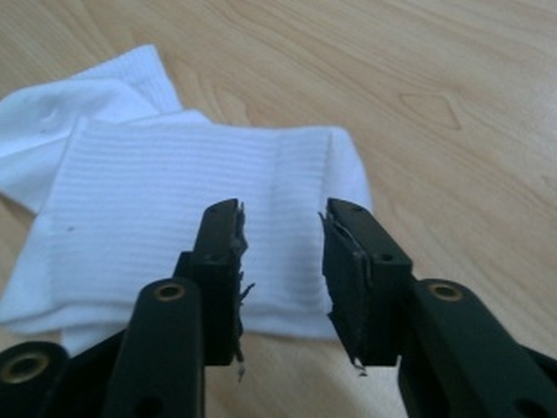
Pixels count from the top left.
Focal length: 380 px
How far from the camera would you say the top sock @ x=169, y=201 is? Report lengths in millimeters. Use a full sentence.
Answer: The camera is separated from the top sock @ x=169, y=201 by 145 mm.
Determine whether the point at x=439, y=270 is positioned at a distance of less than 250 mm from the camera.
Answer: Yes.
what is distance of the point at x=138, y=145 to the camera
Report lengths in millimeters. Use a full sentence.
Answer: The distance between the lens and the point at x=138, y=145 is 152 mm.
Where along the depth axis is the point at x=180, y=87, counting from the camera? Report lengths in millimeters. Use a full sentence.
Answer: From the viewpoint of this photo, the point at x=180, y=87 is 197 mm away.
